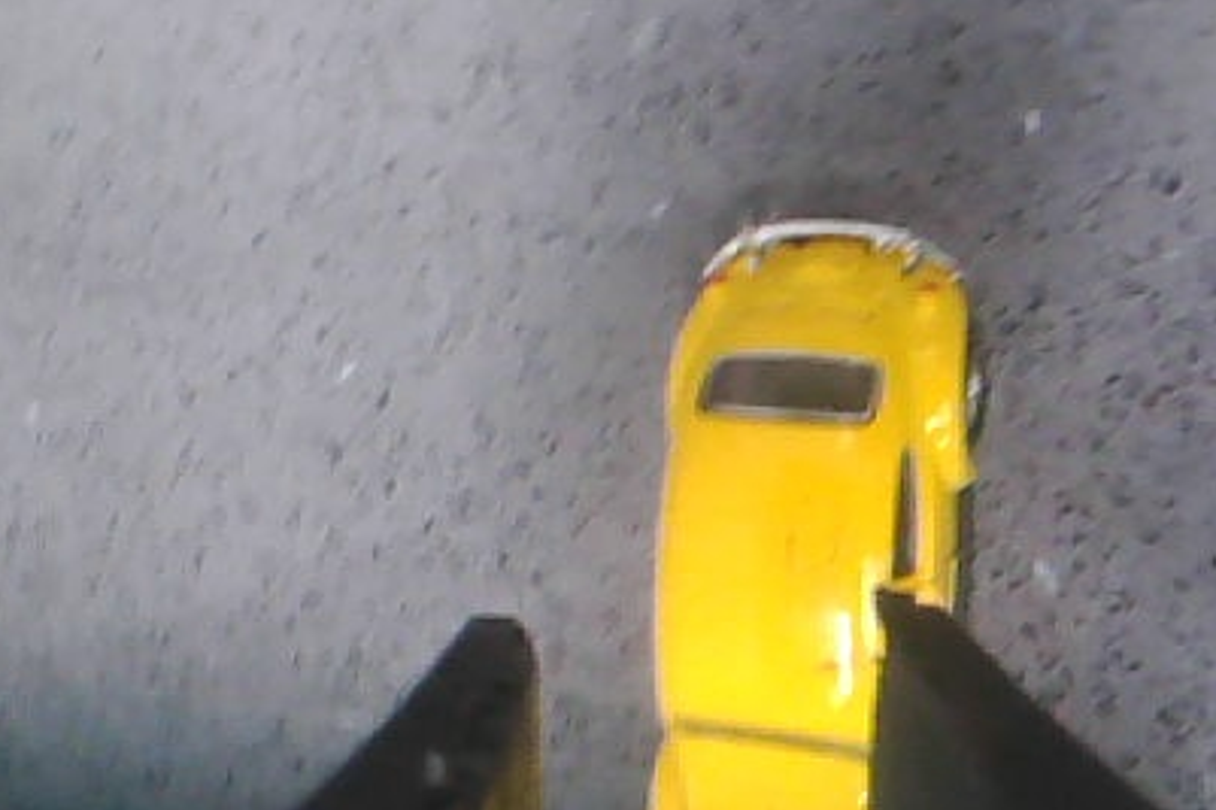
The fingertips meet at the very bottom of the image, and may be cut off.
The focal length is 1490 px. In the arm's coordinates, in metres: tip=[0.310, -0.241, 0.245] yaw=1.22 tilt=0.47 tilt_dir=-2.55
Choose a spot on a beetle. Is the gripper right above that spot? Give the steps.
Beetle: at (796, 580)
Spot straight below the gripper: (939, 562)
Offset right in the image ≈ -0.017 m
Offset up in the image ≈ -0.003 m
Image right, in the arm's axes = (cos(yaw), sin(yaw)) = (cos(1.22), sin(1.22)) = (0.344, 0.939)
Image up, in the arm's axes = (-sin(yaw), cos(yaw)) = (-0.939, 0.344)
Move = offset right · image right + offset up · image up = -0.017 · (0.344, 0.939) + (-0.003) · (-0.939, 0.344) = (-0.003, -0.017) m
Goal = tip + move = (0.310, -0.241) + (-0.003, -0.017) = (0.307, -0.258) m
Distance to move = √((-0.003)² + (-0.017)²) = 0.017 m
Lined up (within 0.02 m)? 0.017 < 0.02, so yes
